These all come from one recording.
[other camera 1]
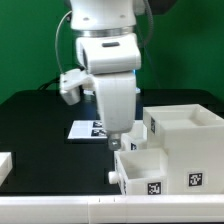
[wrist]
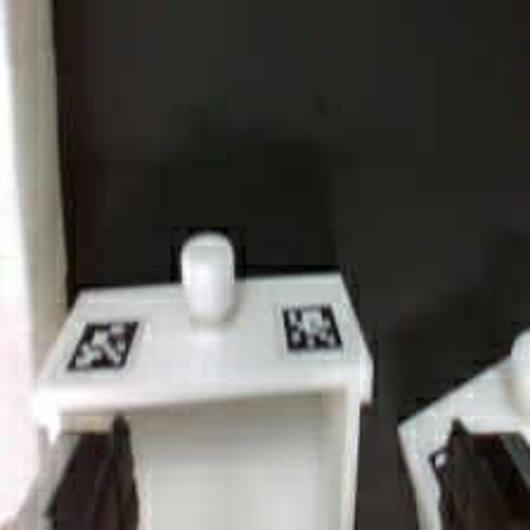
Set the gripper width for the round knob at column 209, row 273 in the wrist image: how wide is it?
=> 18 millimetres.
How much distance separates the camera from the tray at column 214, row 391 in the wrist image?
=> 126 millimetres.
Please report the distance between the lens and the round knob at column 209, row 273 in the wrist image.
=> 133 millimetres.
